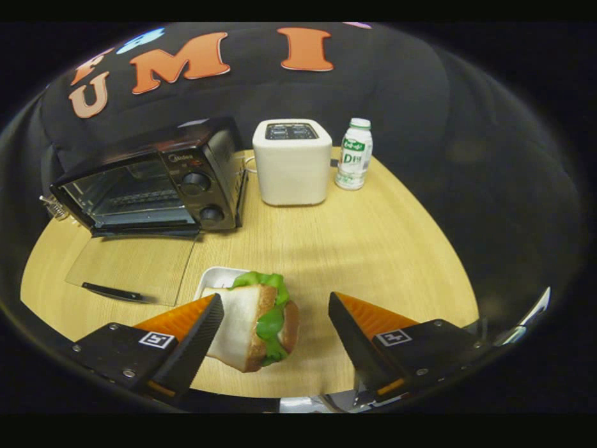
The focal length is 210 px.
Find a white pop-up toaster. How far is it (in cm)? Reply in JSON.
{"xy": [292, 140], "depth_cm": 28.2}
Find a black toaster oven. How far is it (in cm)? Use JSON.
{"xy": [156, 185], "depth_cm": 42.4}
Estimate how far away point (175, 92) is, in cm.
48.0
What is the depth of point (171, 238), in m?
0.340
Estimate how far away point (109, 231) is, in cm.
32.8
